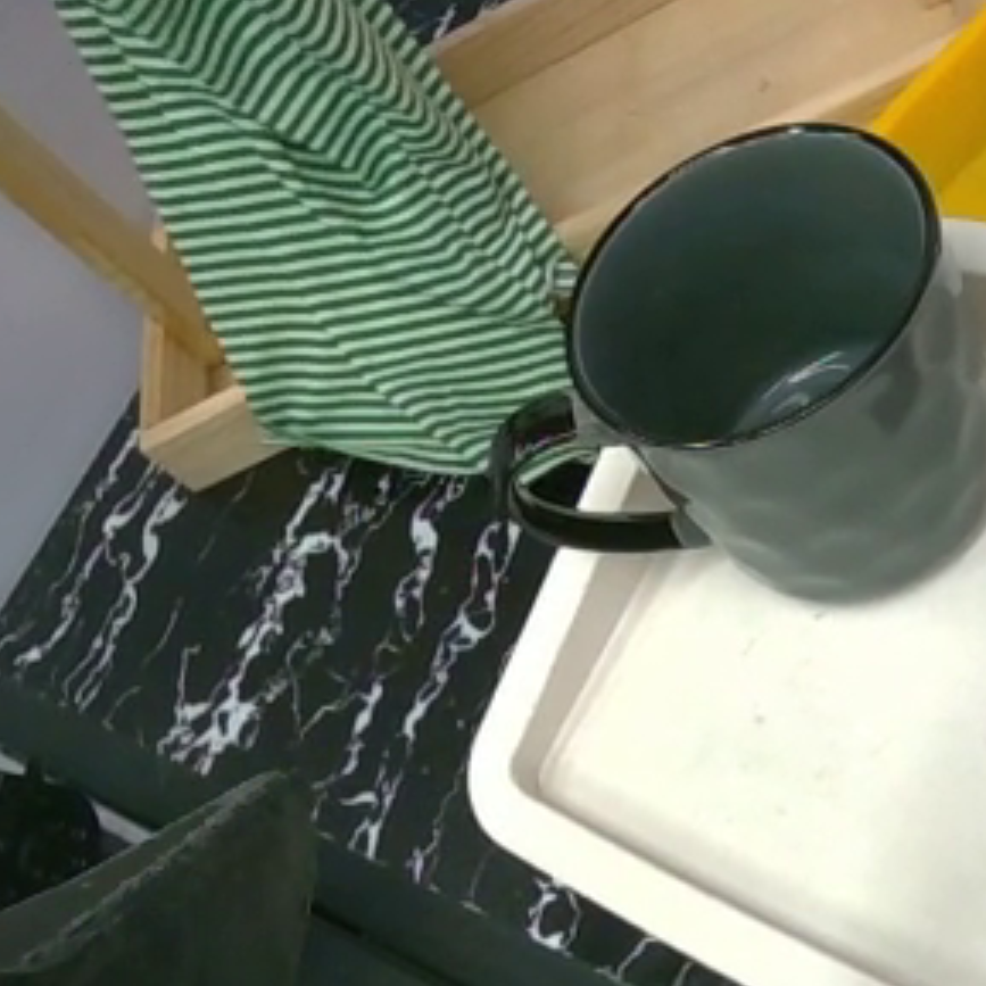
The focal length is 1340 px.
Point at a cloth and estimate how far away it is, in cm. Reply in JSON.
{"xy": [377, 267], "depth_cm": 69.2}
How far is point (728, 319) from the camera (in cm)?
35.1
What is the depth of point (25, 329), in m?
0.890
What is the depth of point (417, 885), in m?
0.672
